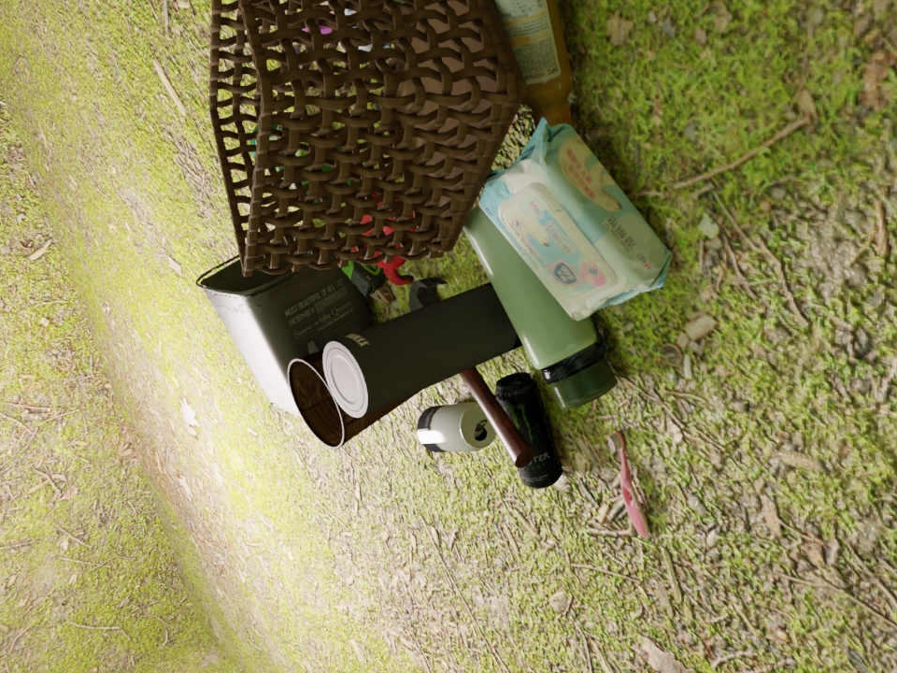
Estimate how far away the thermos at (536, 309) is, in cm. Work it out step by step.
Edges: (476, 205), (579, 405)
Physical size across the line of sight ≈ 23.4 cm
Size in the image = sqrt((579 - 476)^2 + (405 - 205)^2) = 225 px
Focal length ≈ 860 px
Depth = focal length * physical size / size in the image = 860 * 23.4 / 225 = 89.4 cm
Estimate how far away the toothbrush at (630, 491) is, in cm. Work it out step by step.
Edges: (615, 431), (643, 537)
Physical size across the line of sight ≈ 12.1 cm
Size in the image = sqrt((643 - 615)^2 + (537 - 431)^2) = 110 px
Depth = focal length * physical size / size in the image = 860 * 12.1 / 110 = 94.6 cm
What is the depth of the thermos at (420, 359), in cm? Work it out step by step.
Edges: (329, 388), (510, 321)
Physical size across the line of sight ≈ 20.9 cm
Size in the image = sqrt((510 - 329)^2 + (388 - 321)^2) = 193 px
Depth = focal length * physical size / size in the image = 860 * 20.9 / 193 = 93.1 cm
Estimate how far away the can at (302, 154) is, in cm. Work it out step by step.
Edges: (247, 140), (353, 180)
Physical size across the line of sight ≈ 15.4 cm
Size in the image = sqrt((353 - 247)^2 + (180 - 140)^2) = 113 px
Depth = focal length * physical size / size in the image = 860 * 15.4 / 113 = 117.2 cm
